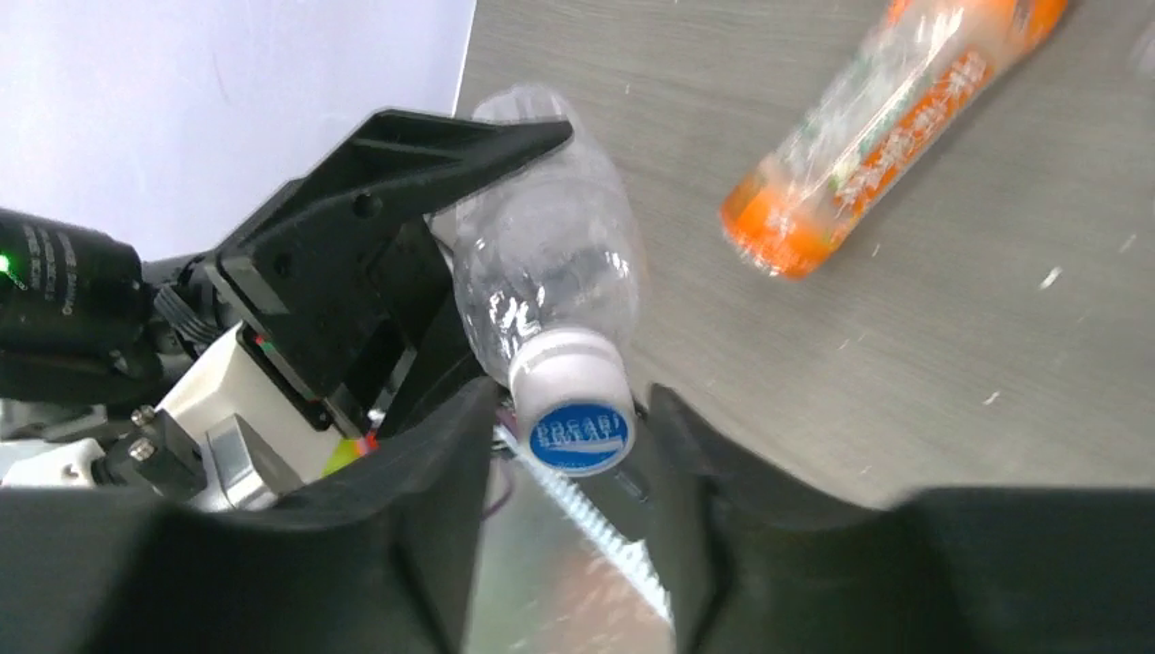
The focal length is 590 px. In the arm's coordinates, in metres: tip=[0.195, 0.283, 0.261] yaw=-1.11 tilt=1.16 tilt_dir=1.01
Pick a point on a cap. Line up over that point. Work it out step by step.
Cap: at (578, 425)
Where the gripper would land: (568, 395)
Error right in the picture ≈ 0.008 m
Error up in the picture ≈ -0.006 m
Picture right, in the arm's axes = (cos(yaw), sin(yaw)) = (cos(-1.11), sin(-1.11)) = (0.445, -0.896)
Picture up, in the arm's axes = (-sin(yaw), cos(yaw)) = (0.896, 0.445)
Move = error right * picture right + error up * picture up = 0.008 * (0.445, -0.896) + (-0.006) * (0.896, 0.445) = (-0.002, -0.010) m
New position = tip + move = (0.195, 0.283) + (-0.002, -0.010) = (0.193, 0.273) m
Length of the move = sqrt((-0.002)^2 + (-0.010)^2) = 0.010 m
Lined up to begin with (within 0.02 m)? 0.010 < 0.02, so yes
